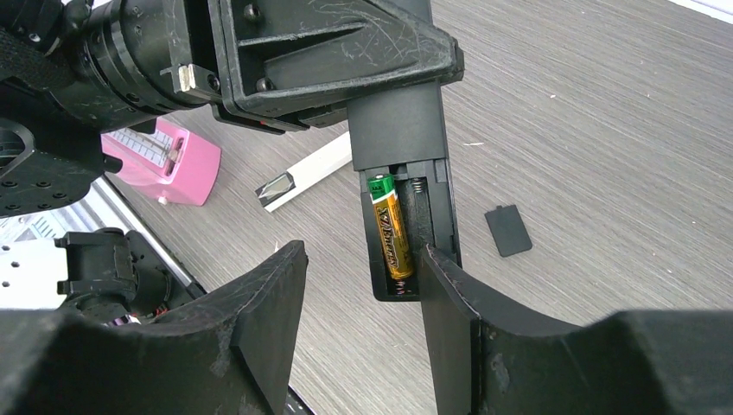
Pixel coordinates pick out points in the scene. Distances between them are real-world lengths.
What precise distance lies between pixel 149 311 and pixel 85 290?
0.383 ft

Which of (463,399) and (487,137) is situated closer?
(463,399)

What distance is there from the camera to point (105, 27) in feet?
0.548

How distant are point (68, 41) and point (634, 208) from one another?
518mm

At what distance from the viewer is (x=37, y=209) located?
22.1 centimetres

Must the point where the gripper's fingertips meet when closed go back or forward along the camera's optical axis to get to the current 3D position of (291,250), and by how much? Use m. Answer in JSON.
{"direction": "back", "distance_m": 0.018}

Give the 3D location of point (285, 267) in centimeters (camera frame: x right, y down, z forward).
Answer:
(-2.5, 1.8, 11.3)

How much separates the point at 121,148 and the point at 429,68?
41.8cm

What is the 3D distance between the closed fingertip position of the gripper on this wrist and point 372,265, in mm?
8

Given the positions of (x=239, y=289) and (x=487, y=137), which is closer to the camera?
(x=239, y=289)

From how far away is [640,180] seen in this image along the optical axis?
1.424 feet

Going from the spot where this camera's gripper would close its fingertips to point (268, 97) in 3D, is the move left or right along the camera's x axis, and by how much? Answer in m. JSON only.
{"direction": "left", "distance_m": 0.034}

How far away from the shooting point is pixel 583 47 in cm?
50.5

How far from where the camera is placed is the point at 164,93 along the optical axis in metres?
0.179

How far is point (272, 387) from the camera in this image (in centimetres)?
9.9

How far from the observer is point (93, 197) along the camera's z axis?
57.4 centimetres

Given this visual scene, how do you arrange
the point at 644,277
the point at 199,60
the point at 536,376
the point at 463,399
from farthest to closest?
the point at 644,277, the point at 199,60, the point at 463,399, the point at 536,376

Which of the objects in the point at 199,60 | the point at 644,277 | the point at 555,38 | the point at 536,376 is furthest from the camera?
the point at 555,38

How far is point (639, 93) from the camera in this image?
1.537 feet

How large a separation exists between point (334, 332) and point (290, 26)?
368 millimetres

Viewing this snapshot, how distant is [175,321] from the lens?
70 mm

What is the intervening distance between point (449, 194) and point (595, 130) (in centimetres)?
41.7

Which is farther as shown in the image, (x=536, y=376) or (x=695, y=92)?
(x=695, y=92)

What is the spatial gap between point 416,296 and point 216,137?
1.675 ft

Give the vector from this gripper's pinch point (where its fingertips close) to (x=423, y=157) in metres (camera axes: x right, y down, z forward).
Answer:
(0.024, -0.036, -0.007)

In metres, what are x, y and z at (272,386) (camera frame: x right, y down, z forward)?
(-0.025, 0.047, 0.099)

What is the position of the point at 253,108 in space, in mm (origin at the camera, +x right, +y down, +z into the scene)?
(-44, -39, 144)
